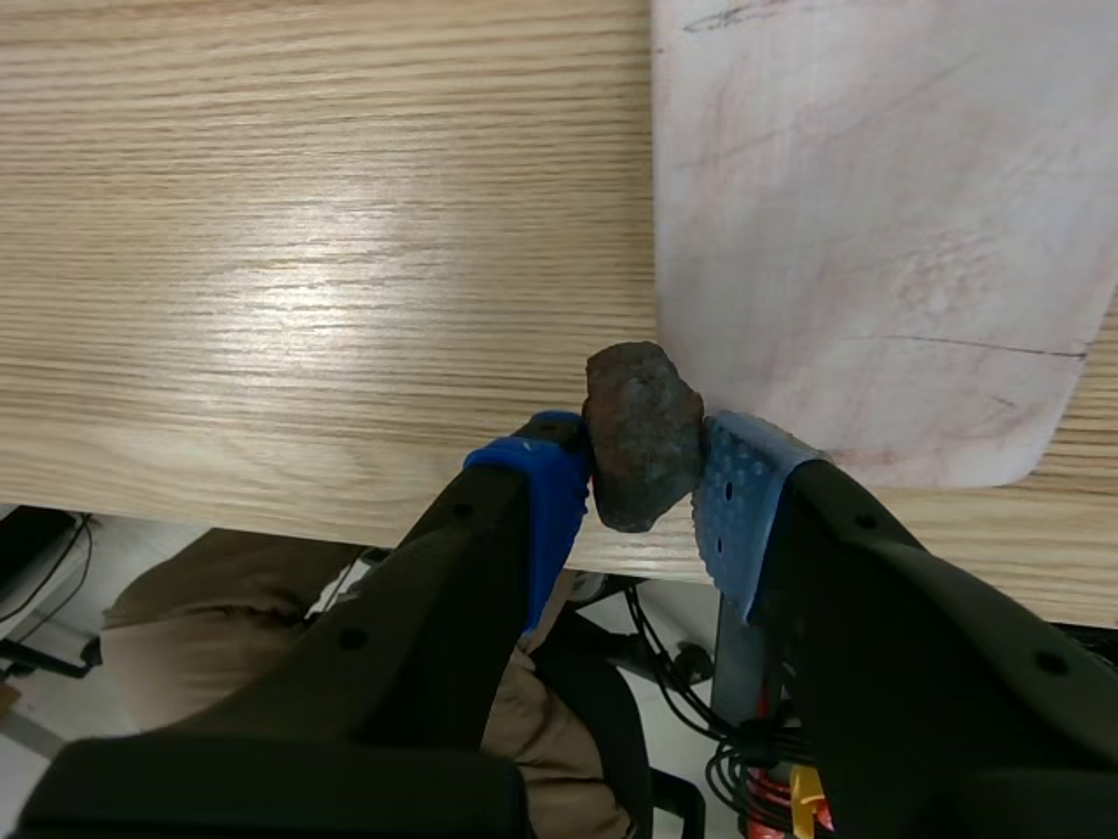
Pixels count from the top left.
### Left or right: which way does the mineral travel to reach the plate located at column 874, row 210 in this shot?
A. left
B. right
B

### Compared with 0.01 m, is the mineral narrower?
A. No
B. Yes
A

### With respect to the picture, does the mineral head down or up to reach the plate located at column 874, row 210?
A. up
B. down
A

